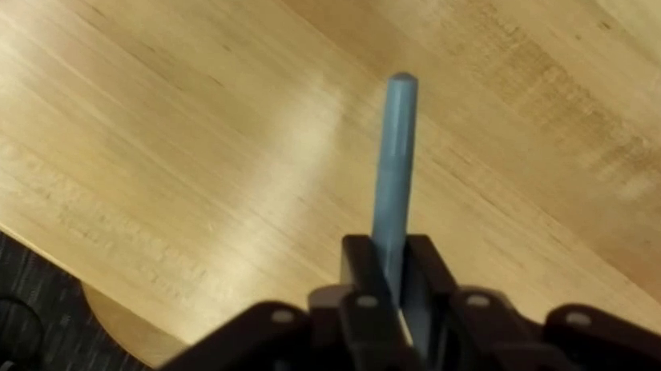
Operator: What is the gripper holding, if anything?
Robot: a slim blue-grey stick
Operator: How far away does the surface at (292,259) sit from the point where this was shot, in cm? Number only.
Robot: 29.7
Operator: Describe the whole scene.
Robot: A dark gripper at the bottom of the view holds a slim blue-grey stick with a tapered tip over a light wooden surface. The wood has visible grain and a soft patch of reflected light. Past its edge at the lower left there is a dark patterned area and a curved piece of wood.
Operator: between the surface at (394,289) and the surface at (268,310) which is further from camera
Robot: surface at (394,289)
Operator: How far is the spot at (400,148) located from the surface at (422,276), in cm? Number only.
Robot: 3.7
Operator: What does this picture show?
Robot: It shows a dark gripper holding a thin blue-grey stick above a pale wooden tabletop.
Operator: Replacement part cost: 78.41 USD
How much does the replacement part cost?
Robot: 78.41 USD
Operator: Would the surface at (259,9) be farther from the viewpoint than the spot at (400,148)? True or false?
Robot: True
